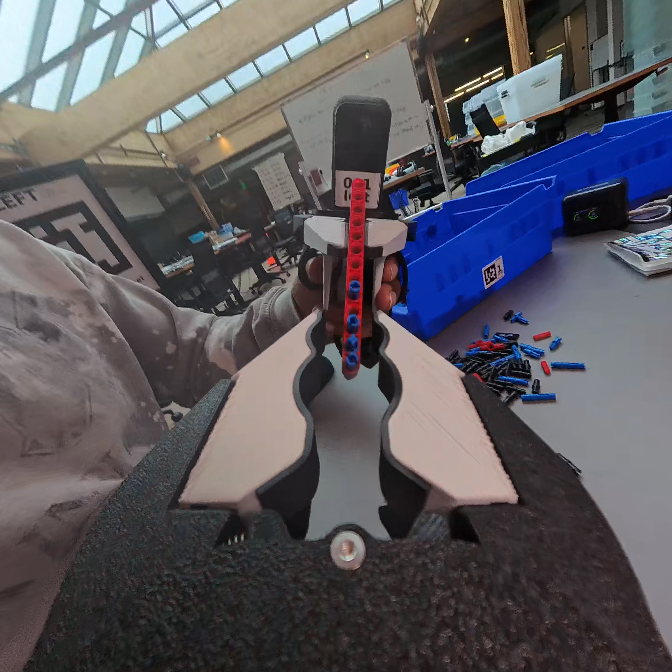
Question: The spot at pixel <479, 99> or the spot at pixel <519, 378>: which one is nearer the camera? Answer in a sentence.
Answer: The spot at pixel <519, 378> is nearer.

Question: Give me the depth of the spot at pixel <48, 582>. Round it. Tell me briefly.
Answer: Maybe 0.2m.

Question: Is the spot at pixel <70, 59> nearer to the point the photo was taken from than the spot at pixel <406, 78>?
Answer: nope

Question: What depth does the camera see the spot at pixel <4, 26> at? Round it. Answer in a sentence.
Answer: It's 4.4m away.

